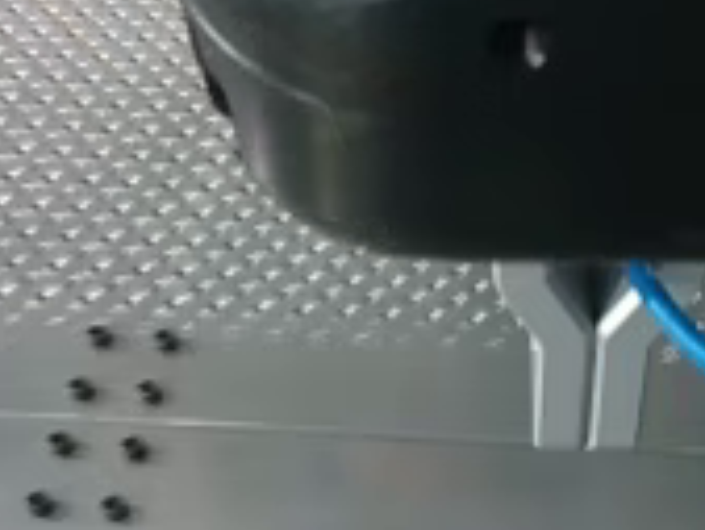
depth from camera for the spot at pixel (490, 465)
20.4 inches.
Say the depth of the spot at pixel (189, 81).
28.2 inches.
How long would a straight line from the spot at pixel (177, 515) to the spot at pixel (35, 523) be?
2.2 inches.
